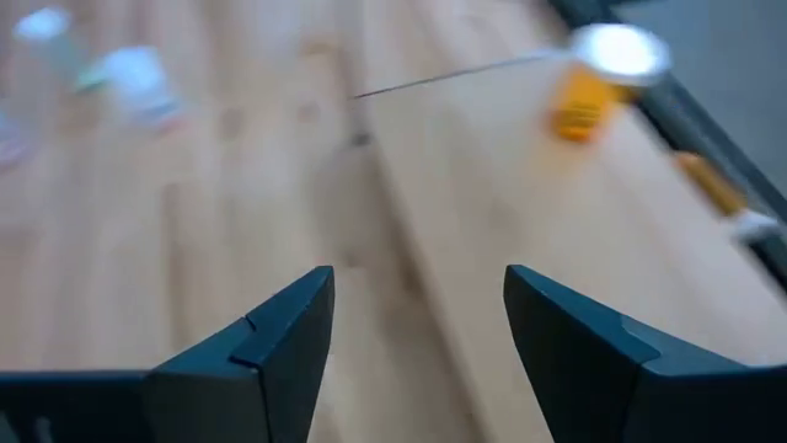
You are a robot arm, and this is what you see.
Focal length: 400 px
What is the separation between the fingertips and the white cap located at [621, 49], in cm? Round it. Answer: 23 centimeters
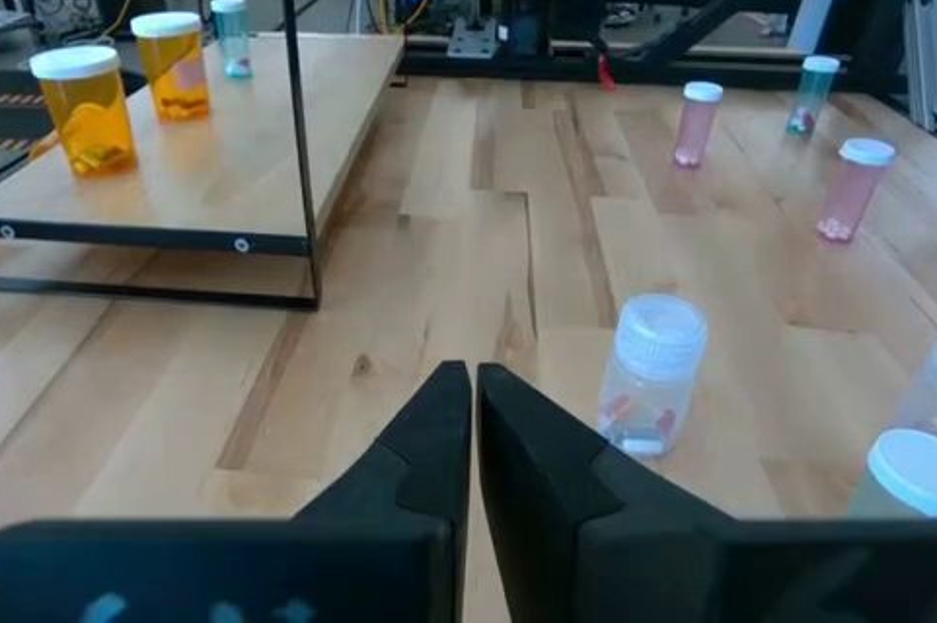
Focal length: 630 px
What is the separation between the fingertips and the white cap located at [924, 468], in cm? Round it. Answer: 15 centimeters
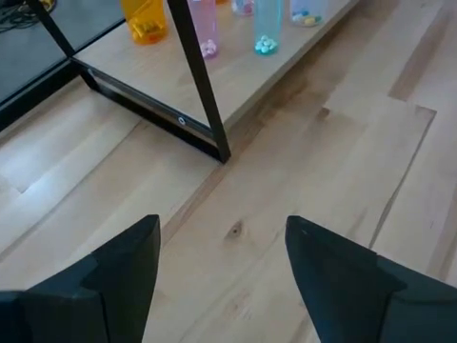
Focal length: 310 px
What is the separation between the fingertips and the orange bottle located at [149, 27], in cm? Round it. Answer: 27 centimeters
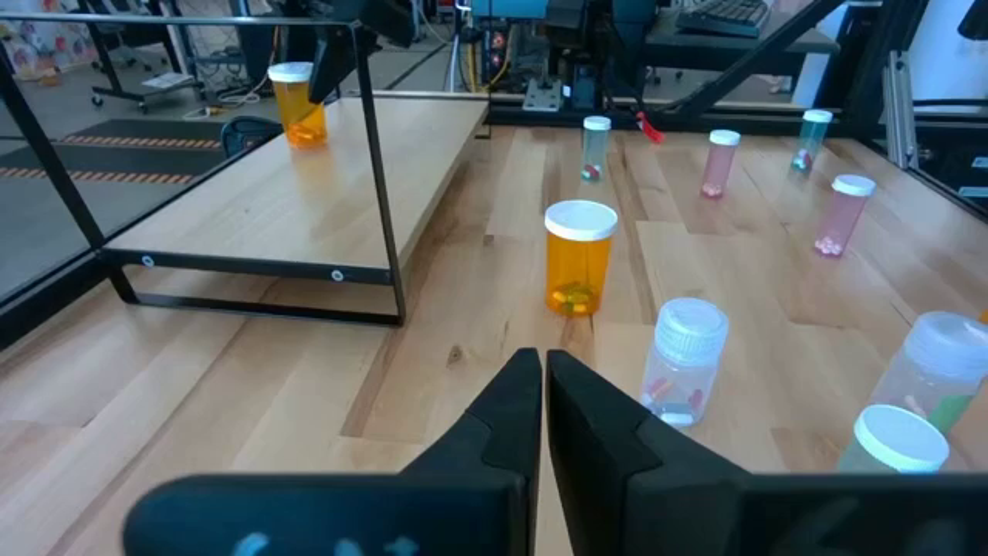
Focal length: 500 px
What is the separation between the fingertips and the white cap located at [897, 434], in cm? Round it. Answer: 16 centimeters
